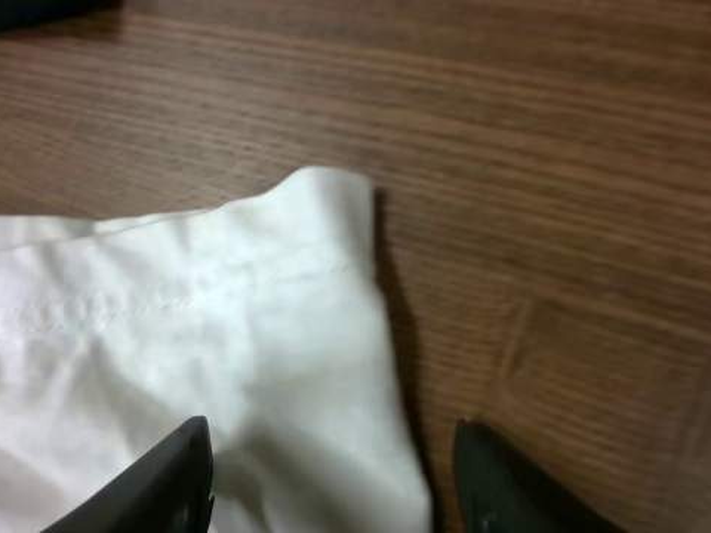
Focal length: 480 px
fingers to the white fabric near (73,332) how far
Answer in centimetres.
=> 7.1 centimeters
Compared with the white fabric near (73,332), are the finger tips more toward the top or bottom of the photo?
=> bottom
